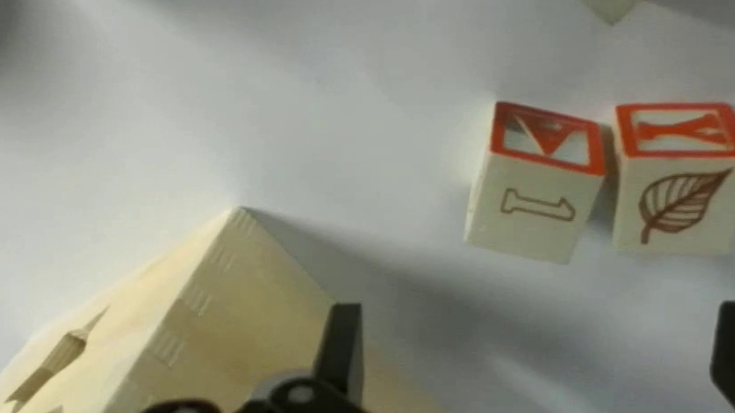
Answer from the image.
- The block at column 542, row 168 wider than 1 centimetre? (yes/no)
- yes
- one word, left or right: which side of the block at column 542, row 168 is the wooden shape-sorter box at column 207, row 325 on in the picture?
- left
